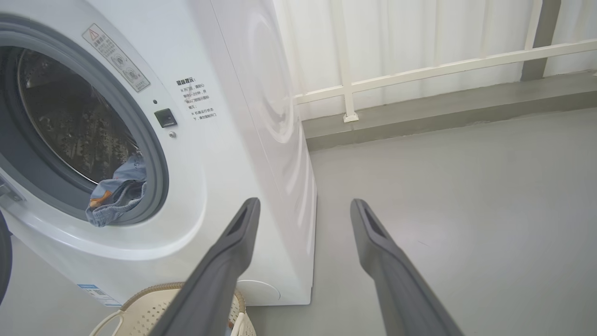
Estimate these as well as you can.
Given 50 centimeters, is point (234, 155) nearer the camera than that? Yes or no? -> yes
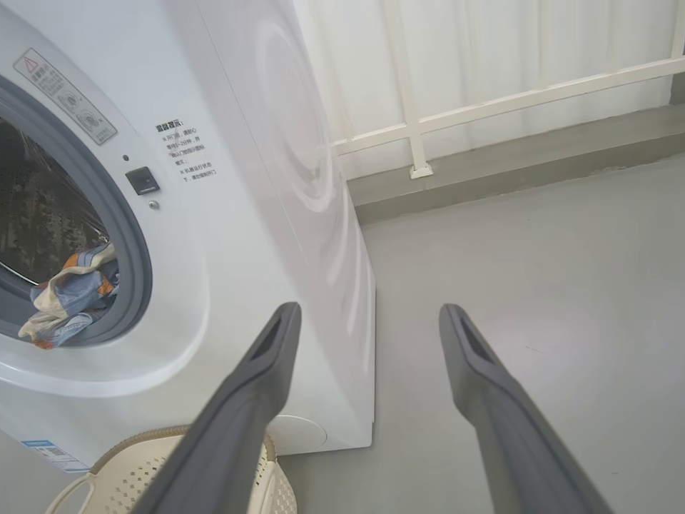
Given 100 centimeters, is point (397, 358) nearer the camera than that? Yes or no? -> yes
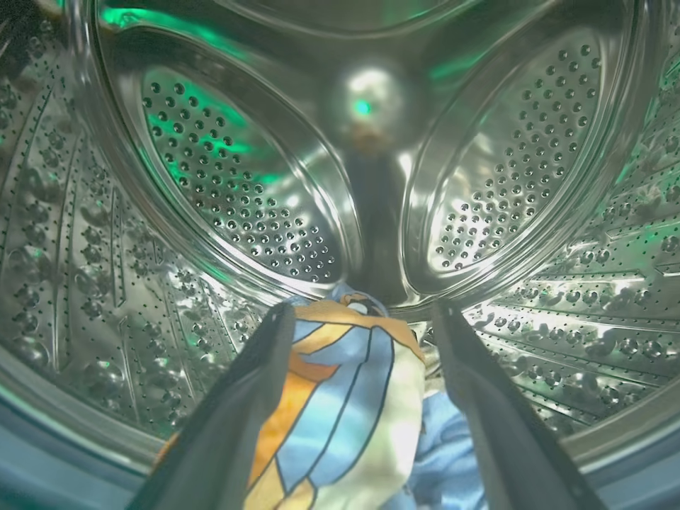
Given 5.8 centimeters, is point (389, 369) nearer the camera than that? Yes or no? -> no
